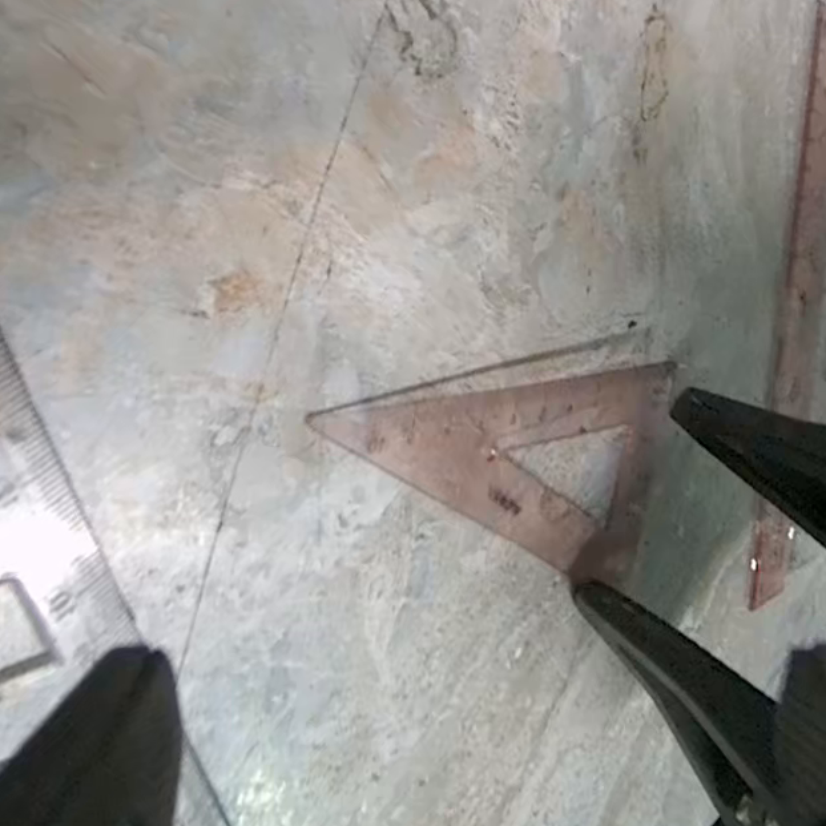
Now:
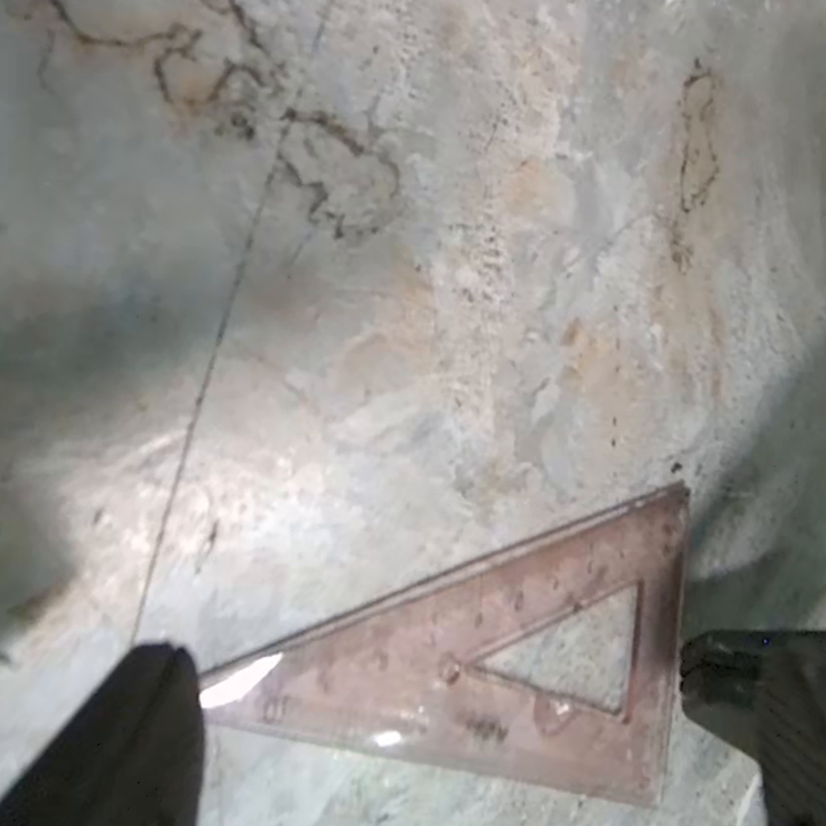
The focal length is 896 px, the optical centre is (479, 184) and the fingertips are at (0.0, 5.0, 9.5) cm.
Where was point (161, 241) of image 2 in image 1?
[314, 48]
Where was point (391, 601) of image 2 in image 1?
[455, 384]
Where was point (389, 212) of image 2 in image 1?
[449, 65]
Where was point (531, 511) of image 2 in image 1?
[529, 324]
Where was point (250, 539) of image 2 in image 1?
[351, 281]
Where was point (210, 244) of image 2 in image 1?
[342, 58]
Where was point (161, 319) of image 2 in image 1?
[310, 103]
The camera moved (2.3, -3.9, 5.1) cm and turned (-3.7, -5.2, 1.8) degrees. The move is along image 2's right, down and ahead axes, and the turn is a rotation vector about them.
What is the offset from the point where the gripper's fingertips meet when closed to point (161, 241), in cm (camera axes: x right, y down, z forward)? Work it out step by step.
Same point in image 1: (314, 48)
Lens distortion: small
Corrected for the turn = (314, 48) rotated by (3.7, 5.2, -1.8) degrees = (390, -6)
Shift in y = -6 - 241 = -247 px
Pixels from centre = -6 - 184 = -190 px
Depth = (focal length × move down - pixels from centre × move ahead) / shift = (896 × (-3.9) - (-190) × 5.1) / (-247) = (-3494.4 - (-969)) / (-247) = -2525.4 / (-247) = 10.2 cm
Right of the camera = (x - centre x) × depth / focal length = (161 - 479) × 10.2 / 896 = -3.6 cm
Down from the camera = (y - centre y) × depth / focal length = (241 - 184) × 10.2 / 896 = 0.6 cm
From the fingertips = (right, down, depth) - fingertips = (-3.6, 0.6, 10.2) - (0.0, 5.0, 9.5) = (-3.6, -4.4, 0.7) cm
Would the fingertips close on that exact spot? no
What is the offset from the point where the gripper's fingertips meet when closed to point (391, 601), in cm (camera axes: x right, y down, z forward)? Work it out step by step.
Same point in image 1: (455, 384)
Lens distortion: small
Corrected for the turn = (455, 384) rotated by (3.7, 5.2, -1.8) degrees = (542, 324)
Shift in y = 324 - 601 = -277 px
Pixels from centre = 324 - 184 = 140 px
Depth = (focal length × move down - pixels from centre × move ahead) / shift = (896 × (-3.9) - 140 × 5.1) / (-277) = (-3494.4 - 714) / (-277) = -4208.4 / (-277) = 15.2 cm
Right of the camera ≈ -1.5 cm
Down from the camera ≈ 6.6 cm
From the fingertips = (right, down, depth) - fingertips = (-1.5, 6.6, 15.2) - (0.0, 5.0, 9.5) = (-1.5, 1.6, 5.7) cm
Would the fingertips close on that exact spot? no
